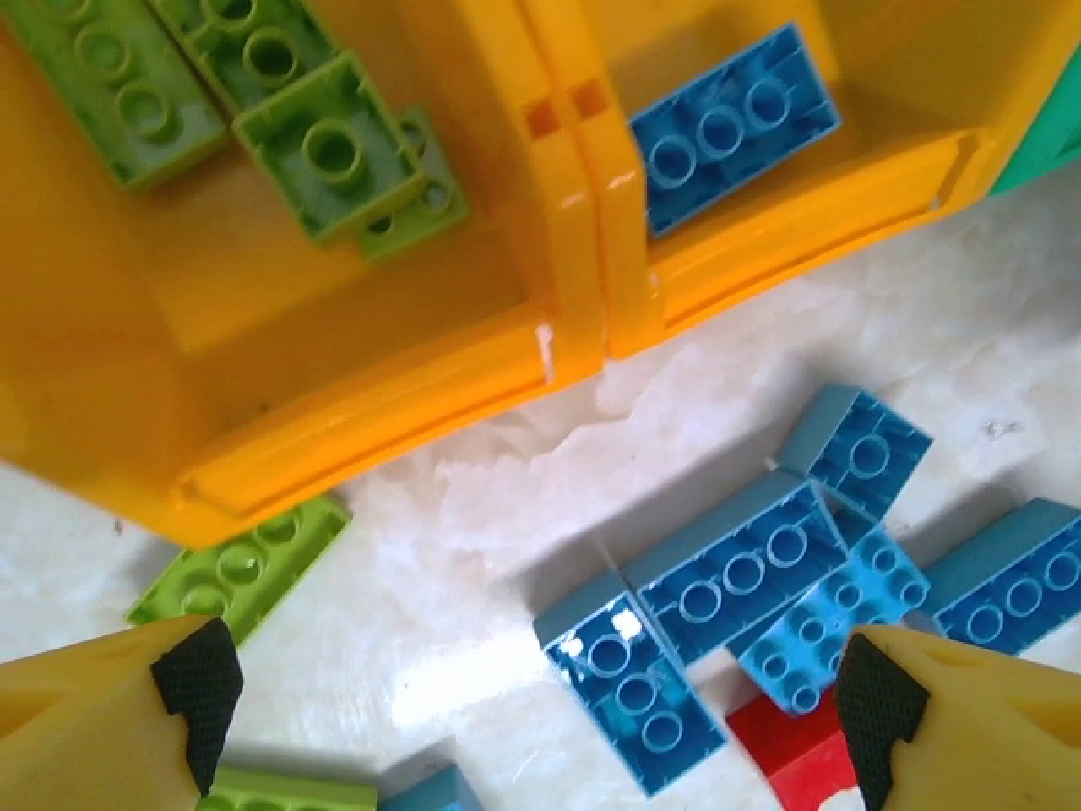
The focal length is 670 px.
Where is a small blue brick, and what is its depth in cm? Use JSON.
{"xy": [850, 443], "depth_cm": 20.3}
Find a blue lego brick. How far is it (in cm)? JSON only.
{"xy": [749, 114], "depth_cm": 18.2}
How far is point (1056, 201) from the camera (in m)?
0.227
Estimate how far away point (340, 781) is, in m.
0.217
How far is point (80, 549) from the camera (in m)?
0.197
